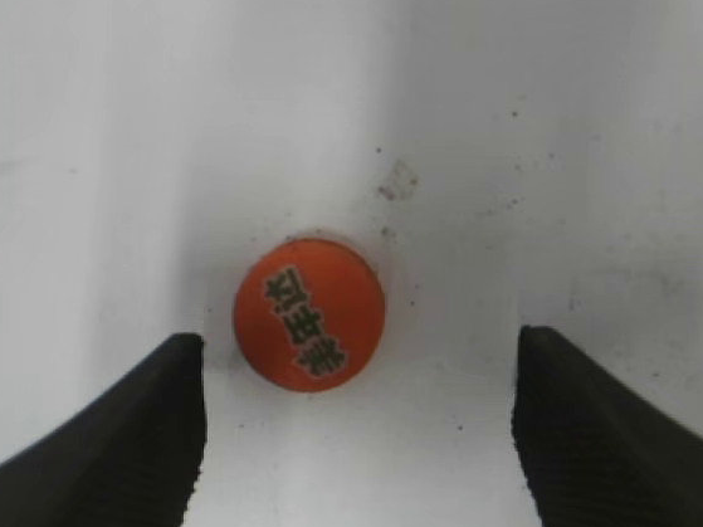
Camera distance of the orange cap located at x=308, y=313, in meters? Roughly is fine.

0.11m

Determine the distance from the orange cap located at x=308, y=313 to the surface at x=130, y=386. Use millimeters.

32mm

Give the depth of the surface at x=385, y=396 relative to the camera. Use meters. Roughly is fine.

0.13m

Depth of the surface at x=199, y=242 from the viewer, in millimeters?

126mm

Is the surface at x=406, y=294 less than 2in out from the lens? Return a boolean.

false

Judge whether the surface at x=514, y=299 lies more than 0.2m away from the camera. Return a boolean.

false

